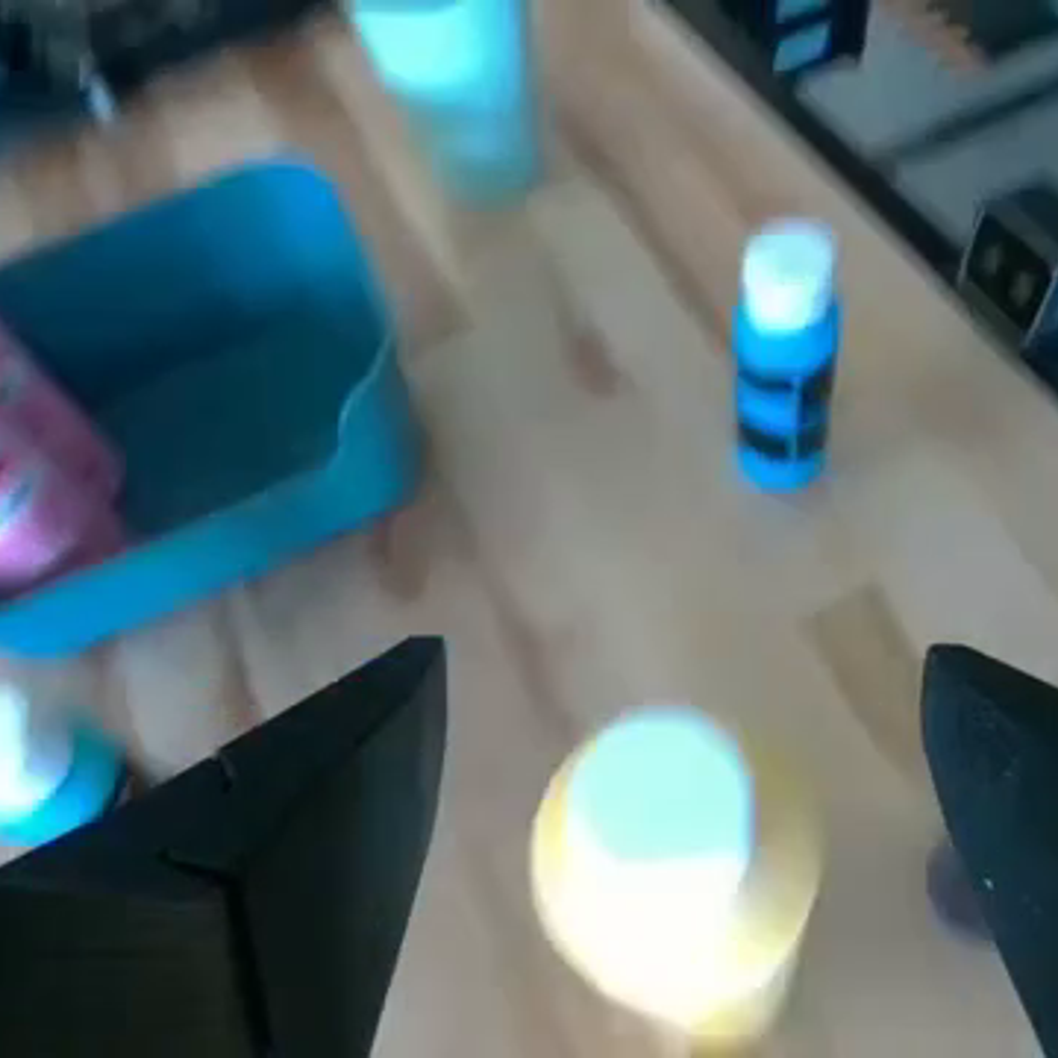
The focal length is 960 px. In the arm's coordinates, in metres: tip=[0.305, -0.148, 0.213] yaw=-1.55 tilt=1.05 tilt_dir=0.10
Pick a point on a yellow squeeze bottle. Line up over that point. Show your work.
Yellow squeeze bottle: pixel (668, 862)
Spot straight below the gripper: (707, 819)
Offset right in the image ≈ -0.005 m
Offset up in the image ≈ -0.005 m
Image right, in the arm's axes = (cos(yaw), sin(yaw)) = (cos(-1.55), sin(-1.55)) = (0.021, -1.000)
Image up, in the arm's axes = (-sin(yaw), cos(yaw)) = (1.000, 0.021)
Move = offset right × image right + offset up × image up = -0.005 × (0.021, -1.000) + (-0.005) × (1.000, 0.021) = (-0.005, 0.005) m
Target = tip + move = (0.305, -0.148) + (-0.005, 0.005) = (0.300, -0.143) m
Length of the move = √((-0.005)² + 0.005²) = 0.007 m
Already lined up (within 0.02 m)? 0.007 < 0.02, so yes
